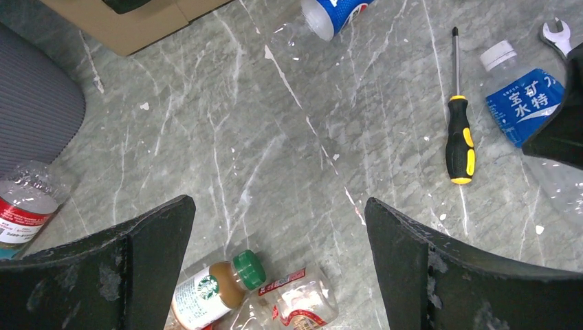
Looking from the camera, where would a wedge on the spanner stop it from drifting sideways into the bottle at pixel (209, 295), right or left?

left

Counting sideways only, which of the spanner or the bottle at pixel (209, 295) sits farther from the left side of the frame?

the spanner

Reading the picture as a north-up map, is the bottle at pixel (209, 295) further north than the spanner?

no

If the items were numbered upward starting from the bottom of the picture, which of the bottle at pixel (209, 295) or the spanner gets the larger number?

the spanner

